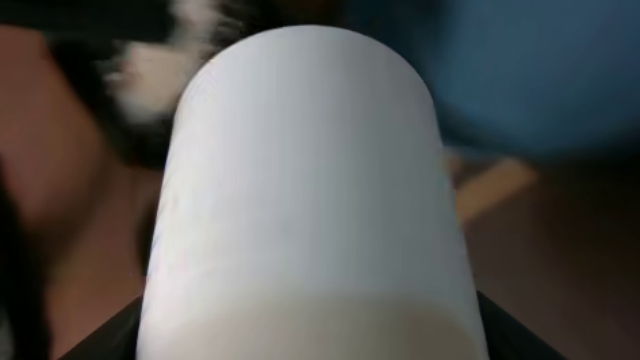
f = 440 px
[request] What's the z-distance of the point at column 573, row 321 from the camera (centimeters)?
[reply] Depth: 21.6 cm.
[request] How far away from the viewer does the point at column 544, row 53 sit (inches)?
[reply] About 10.1 in from the camera.
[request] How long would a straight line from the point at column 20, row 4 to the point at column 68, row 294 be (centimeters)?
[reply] Looks like 31.1 cm.
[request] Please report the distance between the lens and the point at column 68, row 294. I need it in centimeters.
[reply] It's about 39.6 cm away.
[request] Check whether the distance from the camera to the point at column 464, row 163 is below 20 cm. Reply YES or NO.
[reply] NO
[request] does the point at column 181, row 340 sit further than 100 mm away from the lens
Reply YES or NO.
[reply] NO
